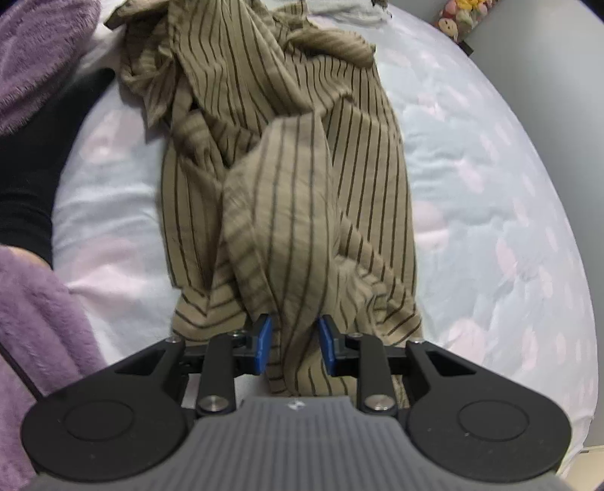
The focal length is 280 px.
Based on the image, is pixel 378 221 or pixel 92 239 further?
pixel 378 221

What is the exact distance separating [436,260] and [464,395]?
261mm

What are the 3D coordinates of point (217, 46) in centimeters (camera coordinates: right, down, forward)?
(-6.8, -18.7, 17.8)

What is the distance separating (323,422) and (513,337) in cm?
37.6

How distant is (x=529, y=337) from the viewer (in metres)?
0.31

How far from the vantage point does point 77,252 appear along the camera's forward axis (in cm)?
16.1

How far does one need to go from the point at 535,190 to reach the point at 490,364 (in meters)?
0.51

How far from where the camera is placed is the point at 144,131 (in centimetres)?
20.0

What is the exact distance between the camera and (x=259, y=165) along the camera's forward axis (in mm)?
168

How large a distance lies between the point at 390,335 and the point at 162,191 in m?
0.19

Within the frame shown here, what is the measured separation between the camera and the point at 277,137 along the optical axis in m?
0.18

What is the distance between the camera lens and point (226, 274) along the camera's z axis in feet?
0.53

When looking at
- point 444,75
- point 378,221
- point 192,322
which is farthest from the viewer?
point 444,75

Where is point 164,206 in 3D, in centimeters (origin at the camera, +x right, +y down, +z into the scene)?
(-9.2, -4.3, 17.7)

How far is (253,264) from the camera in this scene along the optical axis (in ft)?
0.49

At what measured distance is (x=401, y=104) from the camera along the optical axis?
1.150ft

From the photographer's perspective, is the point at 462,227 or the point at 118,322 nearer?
the point at 118,322

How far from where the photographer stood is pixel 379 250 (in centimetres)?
21.5

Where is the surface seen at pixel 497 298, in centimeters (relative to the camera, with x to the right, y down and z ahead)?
(25.8, 3.8, 30.2)

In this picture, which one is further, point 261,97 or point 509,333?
point 509,333

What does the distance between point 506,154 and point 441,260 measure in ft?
1.41

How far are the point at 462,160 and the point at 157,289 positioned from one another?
1.441 feet

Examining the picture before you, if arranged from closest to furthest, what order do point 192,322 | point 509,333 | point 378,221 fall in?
point 192,322 → point 378,221 → point 509,333
